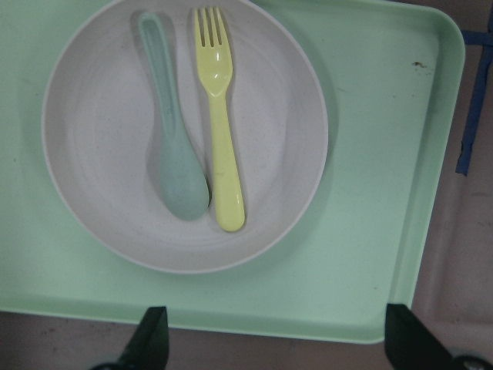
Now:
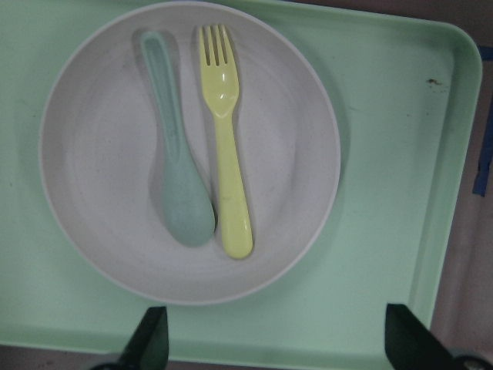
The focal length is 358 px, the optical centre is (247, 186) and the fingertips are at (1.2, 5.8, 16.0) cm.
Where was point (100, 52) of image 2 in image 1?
[100, 32]
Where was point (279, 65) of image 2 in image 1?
[270, 46]
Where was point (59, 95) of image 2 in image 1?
[61, 74]
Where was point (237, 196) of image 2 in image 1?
[231, 172]
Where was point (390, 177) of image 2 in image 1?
[376, 156]
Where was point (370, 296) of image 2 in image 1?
[357, 269]
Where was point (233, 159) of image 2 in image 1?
[227, 137]
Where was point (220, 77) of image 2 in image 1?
[215, 58]
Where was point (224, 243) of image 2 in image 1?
[218, 216]
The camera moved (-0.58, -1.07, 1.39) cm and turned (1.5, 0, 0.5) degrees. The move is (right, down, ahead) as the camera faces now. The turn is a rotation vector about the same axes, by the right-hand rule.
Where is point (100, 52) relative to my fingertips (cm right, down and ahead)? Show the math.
In image 1: (100, 32)
Lens distortion: small
With the camera's turn undone = (100, 32) rotated by (-1.5, 0, -0.5) degrees = (100, 44)
Parallax in y = 44 - 52 = -8 px, too small to triangulate
Depth ≈ 23.0 cm
Right of the camera = (x - centre x) · depth / focal length = (100 - 247) · 23.0 / 358 = -9.4 cm
Down from the camera = (y - centre y) · depth / focal length = (52 - 186) · 23.0 / 358 = -8.6 cm
Offset = (right, down, depth) - fingertips = (-9.4, -8.6, 23.0) - (1.2, 5.8, 16.0) = (-10.6, -14.4, 7.0) cm
Between the fingers? no
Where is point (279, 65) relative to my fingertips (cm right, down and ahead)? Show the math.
In image 1: (270, 46)
Lens distortion: small
With the camera's turn undone = (270, 46) rotated by (-1.5, 0, -0.5) degrees = (269, 57)
Parallax in x = 269 - 279 = -10 px
Pixels from centre = 269 - 247 = 22 px
Depth = (focal length · move right - pixels from centre · move ahead) / parallax = (358 · (-0.58) - 22 · 1.39) / (-10) = (-207.64 - 30.58) / (-10) = -238.22 / (-10) = 23.8 cm
Right of the camera = (x - centre x) · depth / focal length = (279 - 247) · 23.8 / 358 = 2.1 cm
Down from the camera = (y - centre y) · depth / focal length = (65 - 186) · 23.8 / 358 = -8.0 cm
Offset = (right, down, depth) - fingertips = (2.1, -8.0, 23.8) - (1.2, 5.8, 16.0) = (0.9, -13.8, 7.8) cm
Between the fingers? no
